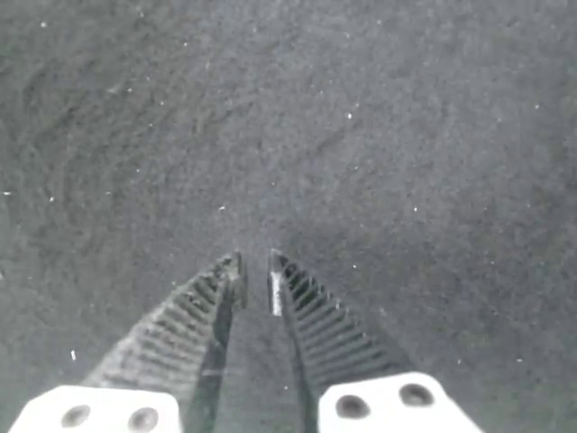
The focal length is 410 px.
**Who's farther from the camera here, the spot at column 81, row 150 or the spot at column 435, row 410? Tell me briefly.**
Probably the spot at column 81, row 150.

**How far from the camera would you say the spot at column 76, row 313 is? In centimetres, please. Roughly is fine. Tell me briefly.**
It's roughly 15 cm from the lens.

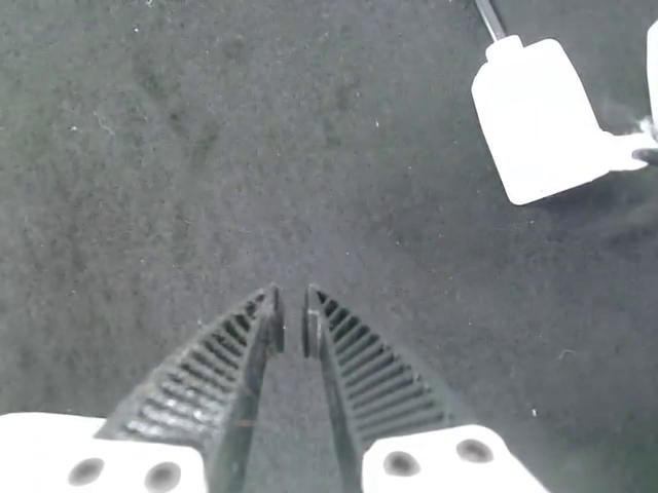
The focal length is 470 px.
**Who's farther from the camera here, the spot at column 633, row 308 or the spot at column 227, row 115? Tell me briefly.**
Probably the spot at column 227, row 115.

**How far from the camera would you say the spot at column 132, row 228 is? In centimetres, please. Roughly is fine. Tell me briefly.**
It's roughly 19 cm from the lens.

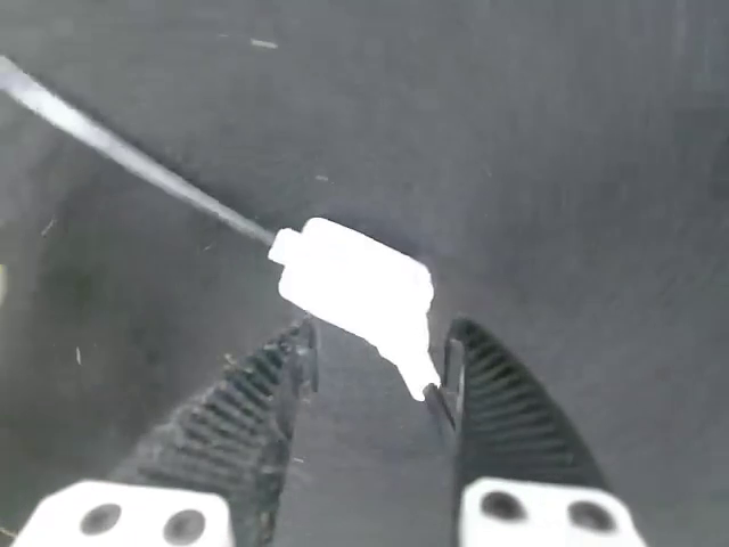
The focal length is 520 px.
**Who's farther from the camera here, the spot at column 630, row 392 or the spot at column 43, row 171? Tell me briefly.**
Probably the spot at column 630, row 392.

**How far from the camera would you say the spot at column 432, row 324 is? In centimetres, please. Roughly is fine. Tell me briefly.**
It's roughly 20 cm from the lens.

